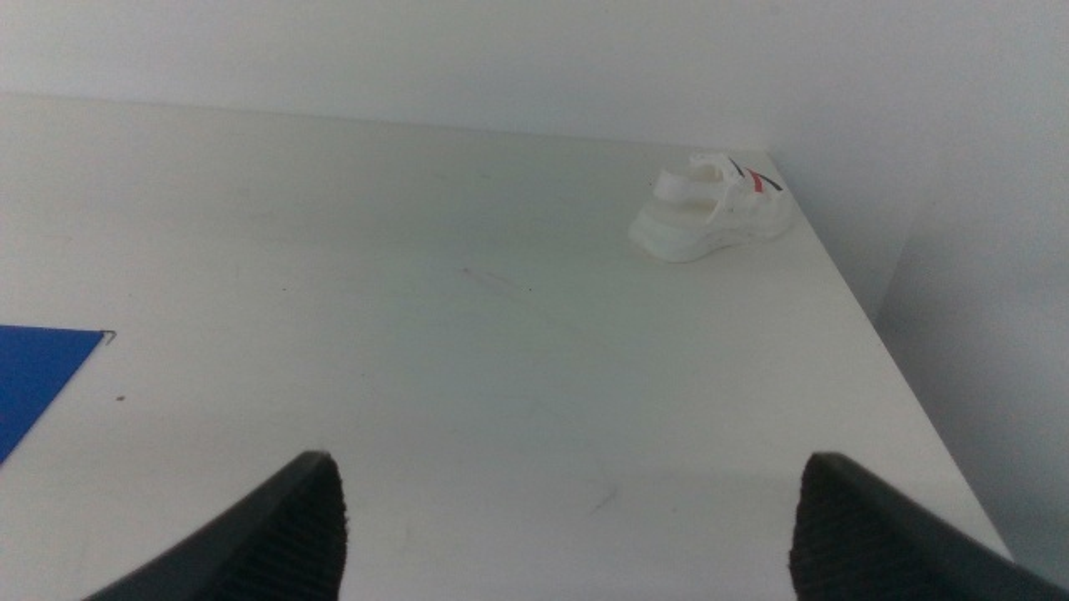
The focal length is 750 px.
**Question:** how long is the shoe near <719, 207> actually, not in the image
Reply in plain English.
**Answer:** 4.0 inches or so.

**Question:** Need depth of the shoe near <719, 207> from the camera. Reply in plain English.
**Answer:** Maybe 18.4 inches.

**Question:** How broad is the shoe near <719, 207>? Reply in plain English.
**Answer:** 2.5 inches, roughly.

